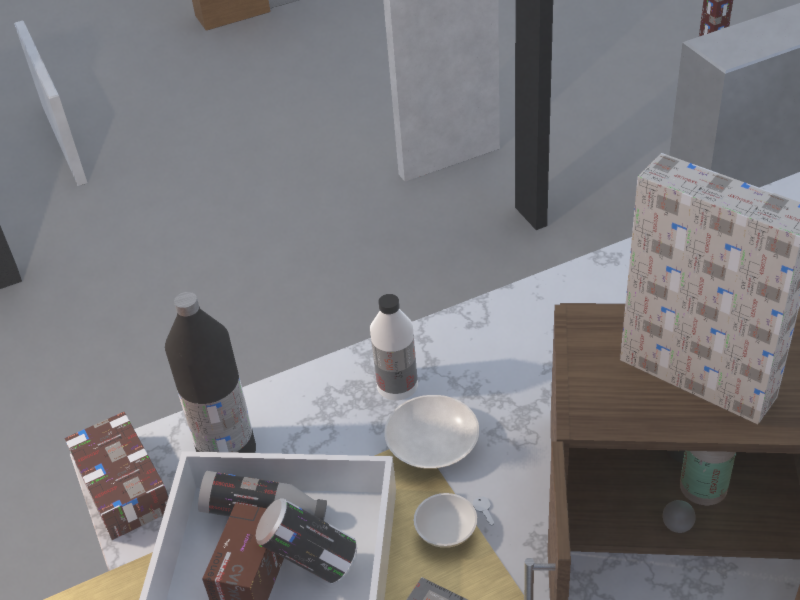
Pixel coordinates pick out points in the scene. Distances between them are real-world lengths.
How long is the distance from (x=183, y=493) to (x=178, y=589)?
0.13 metres

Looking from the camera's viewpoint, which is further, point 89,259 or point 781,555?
point 89,259

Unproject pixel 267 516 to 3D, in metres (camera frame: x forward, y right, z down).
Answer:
(1.448, -0.172, 0.282)

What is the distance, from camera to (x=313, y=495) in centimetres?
159.2

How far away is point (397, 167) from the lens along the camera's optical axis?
3.69 m

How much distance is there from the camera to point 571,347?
145.1cm

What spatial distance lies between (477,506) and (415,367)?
0.25 meters

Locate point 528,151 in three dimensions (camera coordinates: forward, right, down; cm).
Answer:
(325.4, 37.6, -43.4)

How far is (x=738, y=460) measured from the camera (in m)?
1.57

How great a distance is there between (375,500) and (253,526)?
194mm

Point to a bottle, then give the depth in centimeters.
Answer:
(393,350), 164.3 centimeters

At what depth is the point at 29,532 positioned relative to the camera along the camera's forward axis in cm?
271.1

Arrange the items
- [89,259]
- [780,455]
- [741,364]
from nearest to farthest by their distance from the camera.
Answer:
[741,364]
[780,455]
[89,259]

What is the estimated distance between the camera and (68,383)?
10.072 feet

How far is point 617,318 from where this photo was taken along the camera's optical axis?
1484 millimetres

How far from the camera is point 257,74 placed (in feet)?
13.71

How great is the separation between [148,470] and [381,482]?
1.084 feet

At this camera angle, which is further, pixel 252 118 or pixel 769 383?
pixel 252 118

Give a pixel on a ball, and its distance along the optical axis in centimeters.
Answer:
(679, 516), 146.3 centimeters
